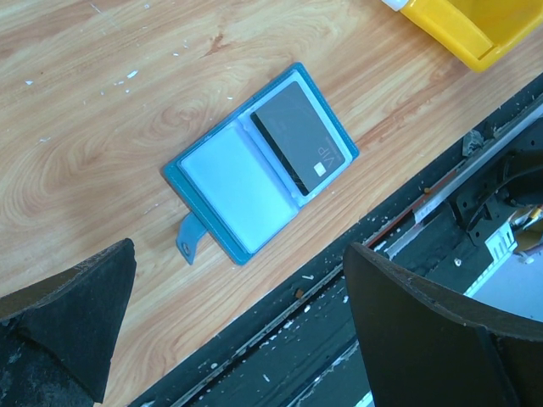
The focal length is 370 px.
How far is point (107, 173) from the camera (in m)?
0.270
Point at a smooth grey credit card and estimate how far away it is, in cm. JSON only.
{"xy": [287, 119], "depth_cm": 31.0}
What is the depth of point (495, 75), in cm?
42.8
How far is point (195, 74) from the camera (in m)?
0.293
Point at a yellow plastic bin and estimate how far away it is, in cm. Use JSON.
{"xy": [479, 27], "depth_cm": 38.4}
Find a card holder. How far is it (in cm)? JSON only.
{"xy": [259, 165], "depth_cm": 30.4}
